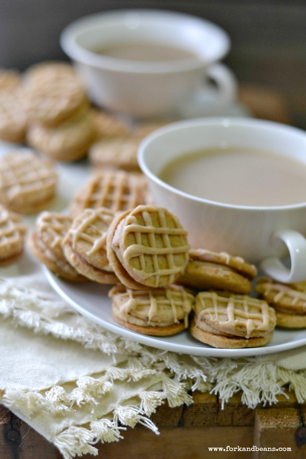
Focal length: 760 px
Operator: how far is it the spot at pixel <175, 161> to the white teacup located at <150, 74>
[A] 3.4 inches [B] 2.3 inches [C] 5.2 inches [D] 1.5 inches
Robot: A
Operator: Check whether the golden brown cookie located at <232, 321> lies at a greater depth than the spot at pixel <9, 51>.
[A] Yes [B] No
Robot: B
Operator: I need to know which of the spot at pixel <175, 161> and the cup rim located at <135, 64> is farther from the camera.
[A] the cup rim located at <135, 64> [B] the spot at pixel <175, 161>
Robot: A
